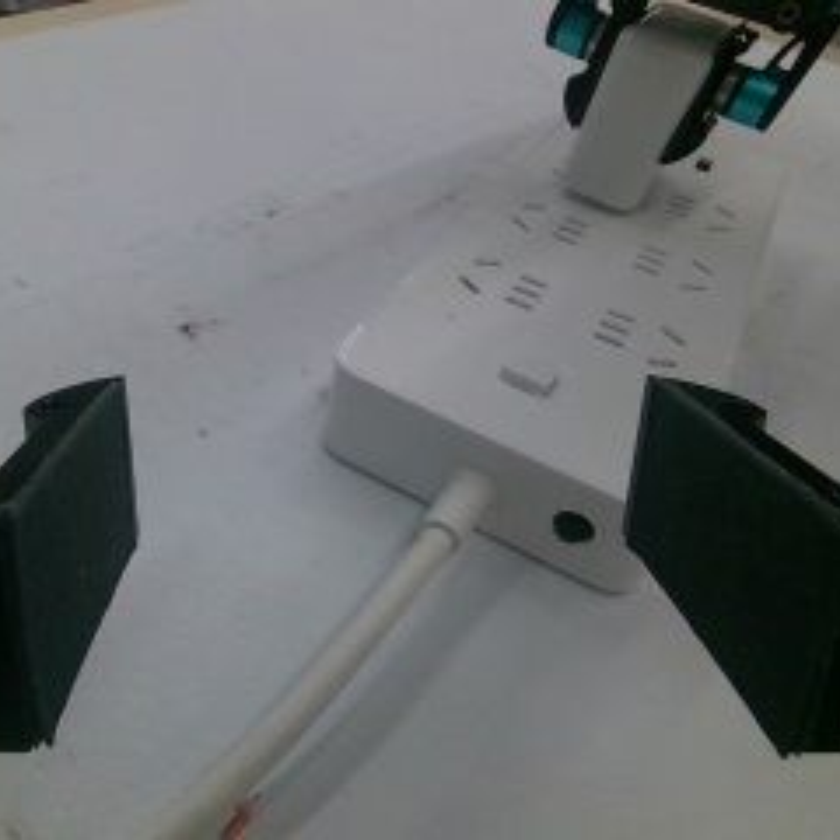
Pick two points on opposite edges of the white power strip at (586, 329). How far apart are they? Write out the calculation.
Real size ~ 8.1 cm
Opposite edges: (427, 259), (709, 384)
Size in pixels = sqrt((709 - 427)**2 + (384 - 259)**2) = 308 px
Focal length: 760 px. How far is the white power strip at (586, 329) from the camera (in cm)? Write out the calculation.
Distance from the camera = focal length * real size / size in pixels = 760 * 8.1 / 308 = 20.0 cm
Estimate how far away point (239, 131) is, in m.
0.332
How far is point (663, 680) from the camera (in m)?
0.163
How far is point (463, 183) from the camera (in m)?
0.318
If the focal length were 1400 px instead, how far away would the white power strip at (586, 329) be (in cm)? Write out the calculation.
Distance from the camera = focal length * real size / size in pixels = 1400 * 8.1 / 308 = 36.8 cm
